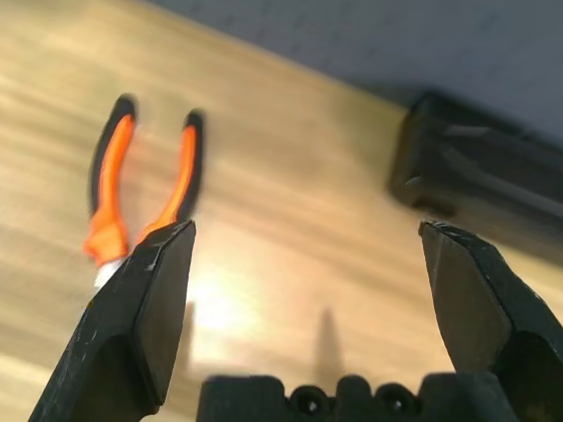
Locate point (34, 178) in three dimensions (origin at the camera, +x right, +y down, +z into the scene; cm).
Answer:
(-14.0, -1.9, 22.2)

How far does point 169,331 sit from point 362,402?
0.056m

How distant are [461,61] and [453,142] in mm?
49

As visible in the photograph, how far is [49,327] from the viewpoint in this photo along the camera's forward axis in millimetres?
195

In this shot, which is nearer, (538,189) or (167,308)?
(167,308)

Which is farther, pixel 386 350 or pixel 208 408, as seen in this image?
pixel 386 350

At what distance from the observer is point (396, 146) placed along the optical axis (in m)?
0.274

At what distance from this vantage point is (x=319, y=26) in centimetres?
25.0

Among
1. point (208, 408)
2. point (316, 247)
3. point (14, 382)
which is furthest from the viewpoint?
point (316, 247)

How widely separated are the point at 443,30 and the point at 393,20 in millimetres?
29

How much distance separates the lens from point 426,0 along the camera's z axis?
21.6cm

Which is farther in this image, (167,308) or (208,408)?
(167,308)

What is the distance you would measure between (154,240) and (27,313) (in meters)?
0.136

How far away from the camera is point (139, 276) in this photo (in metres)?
0.090

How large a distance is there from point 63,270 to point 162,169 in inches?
3.09

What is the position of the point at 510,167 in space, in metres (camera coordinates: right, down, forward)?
(0.145, -0.028, 0.251)

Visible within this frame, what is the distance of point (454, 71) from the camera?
24.9 cm

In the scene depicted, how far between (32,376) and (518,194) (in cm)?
28.7

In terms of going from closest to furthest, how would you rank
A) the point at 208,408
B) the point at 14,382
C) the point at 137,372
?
the point at 208,408, the point at 137,372, the point at 14,382

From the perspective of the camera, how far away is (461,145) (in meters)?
0.250

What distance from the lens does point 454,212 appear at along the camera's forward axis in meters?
0.247

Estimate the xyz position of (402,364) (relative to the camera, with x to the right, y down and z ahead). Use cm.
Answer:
(6.9, 8.8, 22.5)

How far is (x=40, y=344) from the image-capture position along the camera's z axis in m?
0.191
